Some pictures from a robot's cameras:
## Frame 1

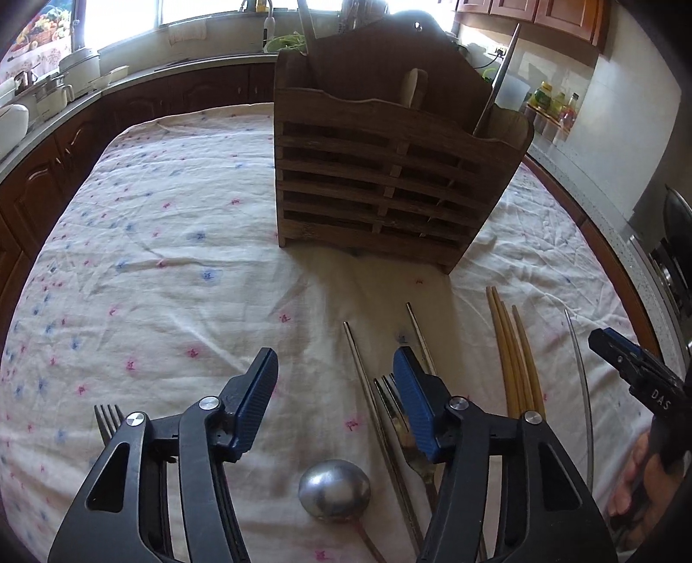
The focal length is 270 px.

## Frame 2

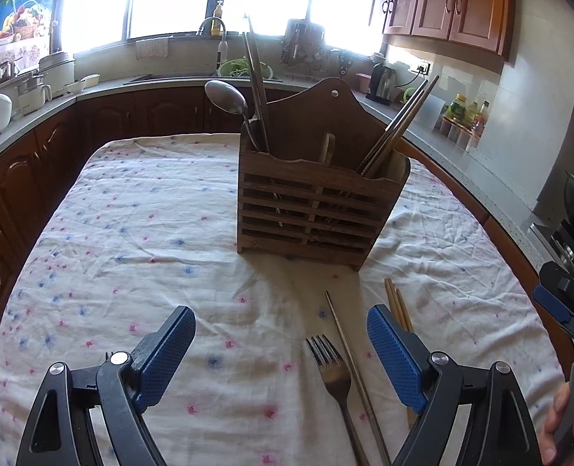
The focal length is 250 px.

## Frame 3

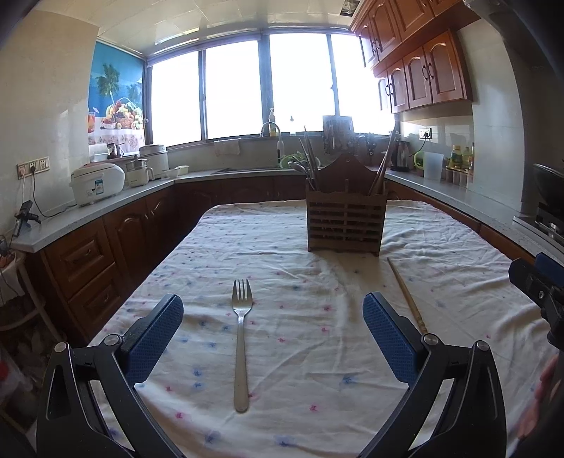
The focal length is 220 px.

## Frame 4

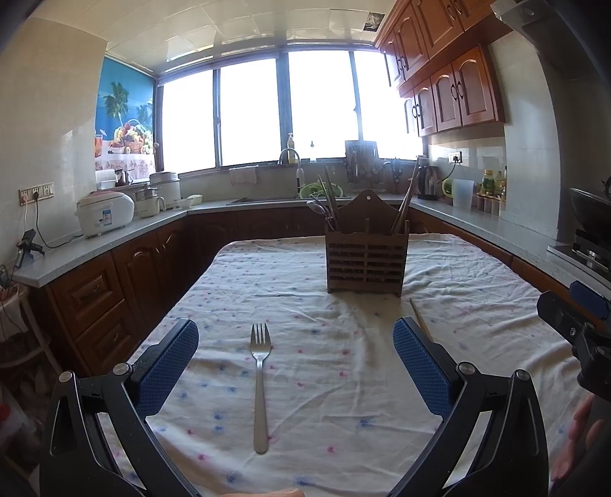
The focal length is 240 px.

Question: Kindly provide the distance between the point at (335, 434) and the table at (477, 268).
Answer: 52.9 centimeters

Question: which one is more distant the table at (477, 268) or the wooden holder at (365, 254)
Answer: the table

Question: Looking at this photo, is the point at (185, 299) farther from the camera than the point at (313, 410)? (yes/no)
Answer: yes

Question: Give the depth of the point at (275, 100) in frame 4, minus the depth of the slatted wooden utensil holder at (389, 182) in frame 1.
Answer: 171.9 centimeters

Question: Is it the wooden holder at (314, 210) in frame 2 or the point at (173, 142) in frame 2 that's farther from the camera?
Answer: the point at (173, 142) in frame 2

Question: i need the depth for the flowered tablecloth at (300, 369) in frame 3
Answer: 17.9 centimeters

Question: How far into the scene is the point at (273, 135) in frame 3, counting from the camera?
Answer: 175.7 centimeters

